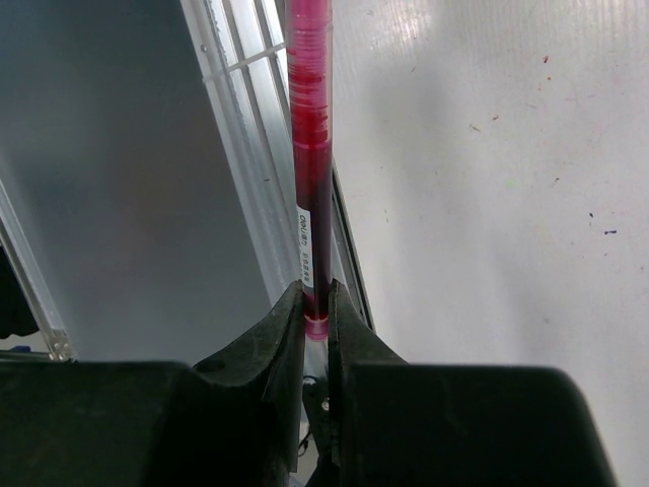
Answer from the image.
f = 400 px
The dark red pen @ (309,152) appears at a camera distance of 9.5 cm.
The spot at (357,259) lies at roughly 34.3 cm from the camera.
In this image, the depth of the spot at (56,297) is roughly 59.4 cm.
